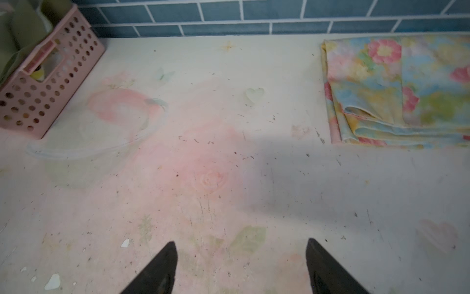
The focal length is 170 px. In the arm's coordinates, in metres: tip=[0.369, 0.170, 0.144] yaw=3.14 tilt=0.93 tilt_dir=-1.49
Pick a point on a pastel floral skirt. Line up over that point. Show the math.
Pastel floral skirt: at (397, 83)
Going straight down, the gripper lands at: (249, 244)
Gap right in the picture ~ 0.235 m
Gap up in the picture ~ 0.203 m
Picture right, in the arm's axes = (cos(yaw), sin(yaw)) = (cos(3.14), sin(3.14)) = (-1.000, 0.002)
Picture up, in the arm's axes = (-sin(yaw), cos(yaw)) = (-0.002, -1.000)
Move = gap right * picture right + gap up * picture up = 0.235 * (-1.000, 0.002) + 0.203 * (-0.002, -1.000) = (-0.235, -0.203) m
New position = tip + move = (0.369, 0.170) + (-0.235, -0.203) = (0.134, -0.033) m
Length of the move = sqrt((-0.235)**2 + (-0.203)**2) = 0.311 m
Lined up before the move (within 0.02 m)? 0.311 >= 0.02, so no
